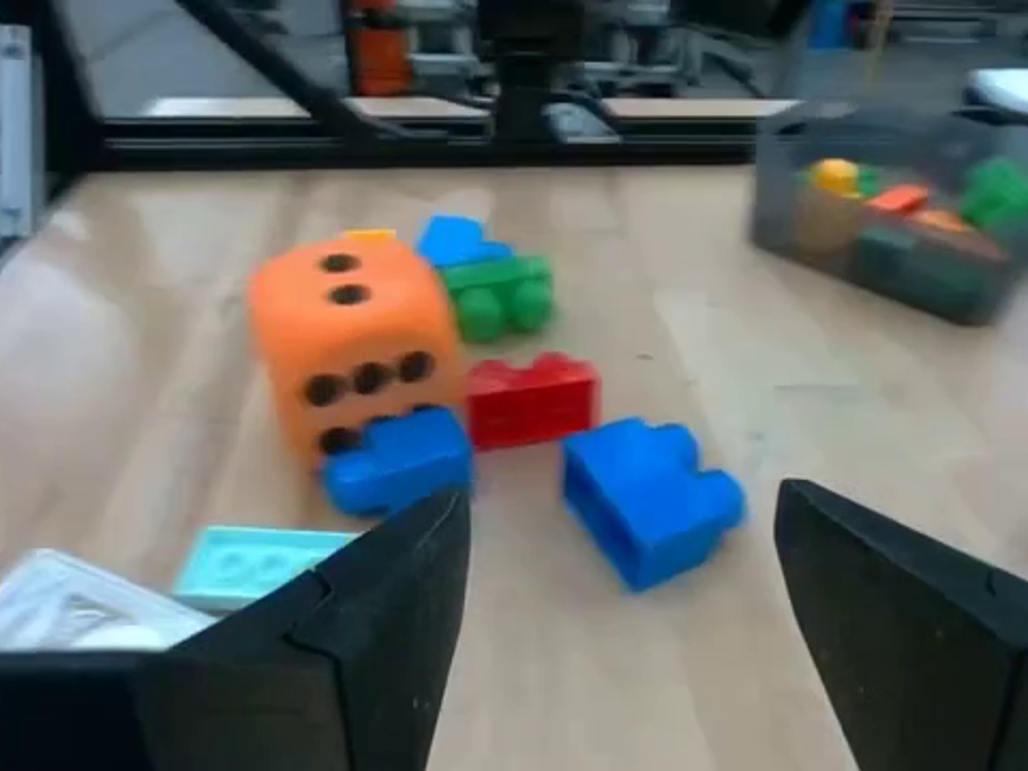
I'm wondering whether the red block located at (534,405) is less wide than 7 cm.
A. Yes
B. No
A. Yes

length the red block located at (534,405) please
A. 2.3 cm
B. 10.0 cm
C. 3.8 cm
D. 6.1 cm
D. 6.1 cm

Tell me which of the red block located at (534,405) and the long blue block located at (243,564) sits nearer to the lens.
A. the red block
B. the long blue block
B. the long blue block

